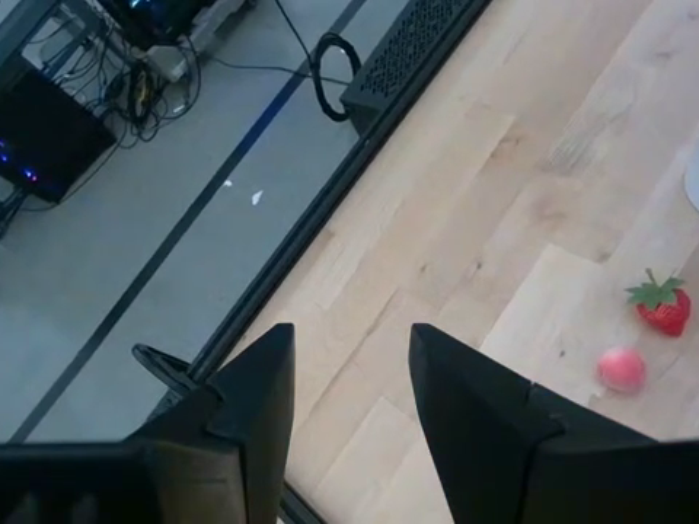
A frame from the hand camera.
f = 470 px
As seen in the photo, from the red ball the gripper is off to the left.
To reach the horizontal middle of the picture, the small red strawberry at pixel (660, 299) must slide left.
